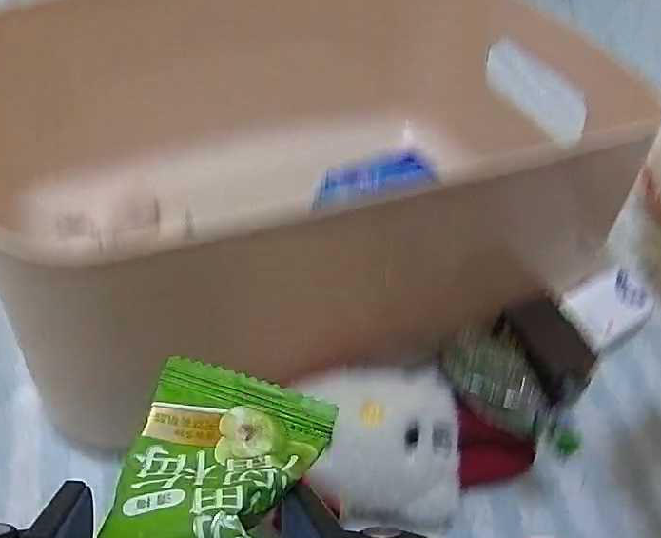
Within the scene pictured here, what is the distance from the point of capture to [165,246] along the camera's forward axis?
0.183 m

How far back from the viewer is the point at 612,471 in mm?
285

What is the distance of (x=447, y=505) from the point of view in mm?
238

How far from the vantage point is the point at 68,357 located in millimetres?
208

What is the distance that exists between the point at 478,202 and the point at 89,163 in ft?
0.726

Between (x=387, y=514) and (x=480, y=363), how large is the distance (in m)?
0.071

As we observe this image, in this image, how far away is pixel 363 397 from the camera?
0.766 feet

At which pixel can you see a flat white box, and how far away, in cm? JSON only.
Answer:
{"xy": [607, 303], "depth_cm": 33.6}

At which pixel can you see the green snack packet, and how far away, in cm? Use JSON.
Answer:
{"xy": [207, 493], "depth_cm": 13.9}

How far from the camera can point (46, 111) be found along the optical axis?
337 millimetres

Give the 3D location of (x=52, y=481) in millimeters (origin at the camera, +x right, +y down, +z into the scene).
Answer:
(-101, 78, 239)

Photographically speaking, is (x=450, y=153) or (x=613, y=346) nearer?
(x=613, y=346)

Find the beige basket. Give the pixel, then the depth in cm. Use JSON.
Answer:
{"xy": [283, 298], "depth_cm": 22.1}

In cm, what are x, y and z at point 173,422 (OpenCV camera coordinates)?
(-3.5, 3.4, 15.4)

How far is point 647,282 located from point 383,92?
19.6 centimetres

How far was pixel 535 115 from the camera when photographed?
403mm

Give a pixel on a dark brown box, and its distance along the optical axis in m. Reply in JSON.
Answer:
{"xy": [554, 336], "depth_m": 0.299}

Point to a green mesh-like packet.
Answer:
(493, 374)

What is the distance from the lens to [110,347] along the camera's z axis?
20.6 centimetres

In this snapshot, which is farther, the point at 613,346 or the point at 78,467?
the point at 613,346

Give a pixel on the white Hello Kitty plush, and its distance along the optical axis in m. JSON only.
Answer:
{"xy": [398, 455], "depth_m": 0.226}

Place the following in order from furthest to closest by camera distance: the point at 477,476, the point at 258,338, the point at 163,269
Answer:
the point at 477,476 → the point at 258,338 → the point at 163,269

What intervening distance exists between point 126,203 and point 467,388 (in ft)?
0.670
